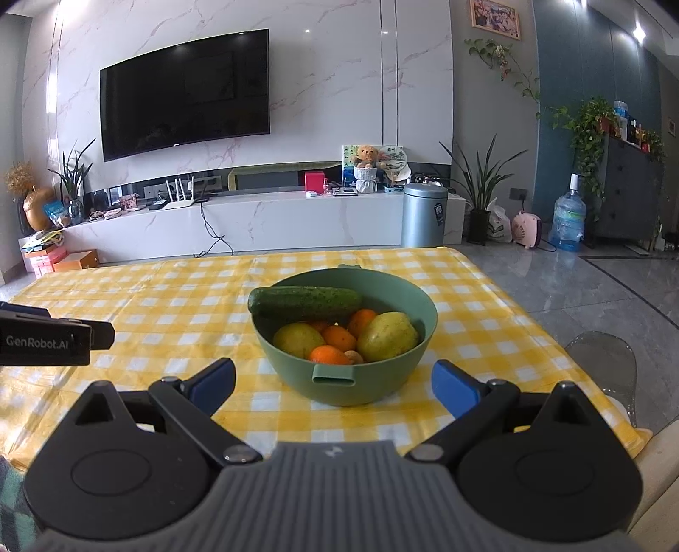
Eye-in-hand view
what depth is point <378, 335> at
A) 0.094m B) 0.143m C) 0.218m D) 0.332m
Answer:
D
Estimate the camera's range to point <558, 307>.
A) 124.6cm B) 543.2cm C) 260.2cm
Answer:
A
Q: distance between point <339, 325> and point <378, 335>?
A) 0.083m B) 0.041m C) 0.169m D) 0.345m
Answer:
A
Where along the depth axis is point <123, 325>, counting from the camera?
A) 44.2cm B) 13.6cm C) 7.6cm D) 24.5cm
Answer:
A
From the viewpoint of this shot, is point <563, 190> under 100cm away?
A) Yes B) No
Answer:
B
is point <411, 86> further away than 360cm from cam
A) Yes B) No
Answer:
B
